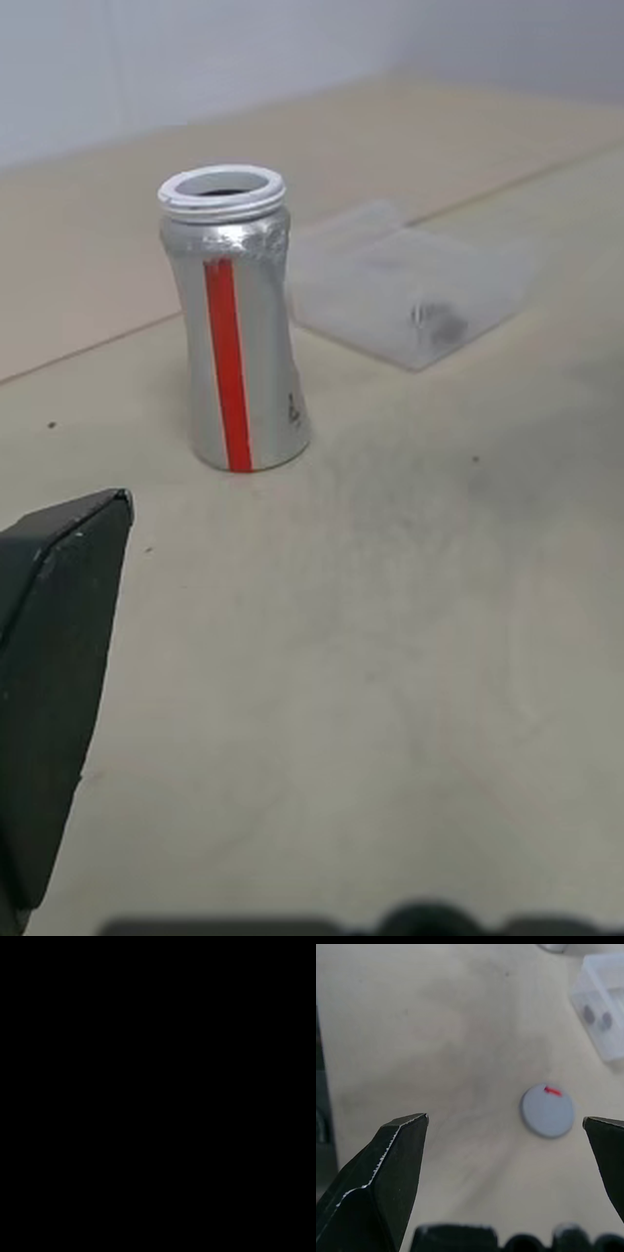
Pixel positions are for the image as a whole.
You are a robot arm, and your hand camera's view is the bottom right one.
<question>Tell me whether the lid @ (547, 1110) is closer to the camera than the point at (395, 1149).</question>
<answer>Nope</answer>
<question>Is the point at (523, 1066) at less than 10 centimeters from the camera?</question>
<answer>Nope</answer>
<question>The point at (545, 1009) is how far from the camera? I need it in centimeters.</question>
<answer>26.8 centimeters, roughly.</answer>
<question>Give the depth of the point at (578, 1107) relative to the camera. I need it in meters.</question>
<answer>About 0.229 meters from the camera.</answer>
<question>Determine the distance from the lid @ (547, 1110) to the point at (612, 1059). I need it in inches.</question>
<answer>Best guess: 4.1 inches.</answer>
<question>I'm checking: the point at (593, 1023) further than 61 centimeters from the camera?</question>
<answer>Nope</answer>
